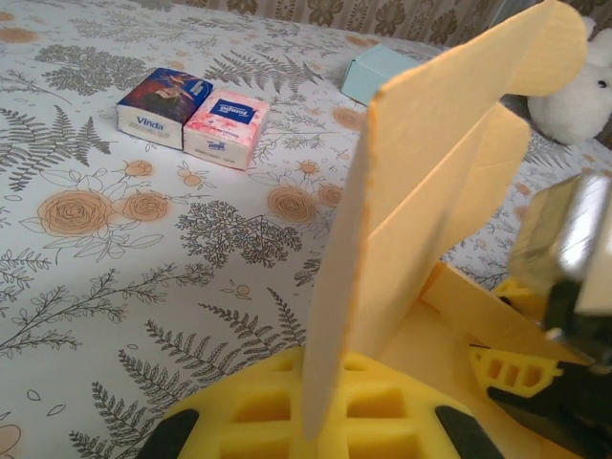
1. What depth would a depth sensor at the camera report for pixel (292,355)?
8.5 centimeters
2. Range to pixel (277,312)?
22.6 centimeters
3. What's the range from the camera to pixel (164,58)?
39.3 centimeters
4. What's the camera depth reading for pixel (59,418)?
15.9 centimeters
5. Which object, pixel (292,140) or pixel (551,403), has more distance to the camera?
pixel (292,140)
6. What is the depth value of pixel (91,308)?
19.5 centimeters
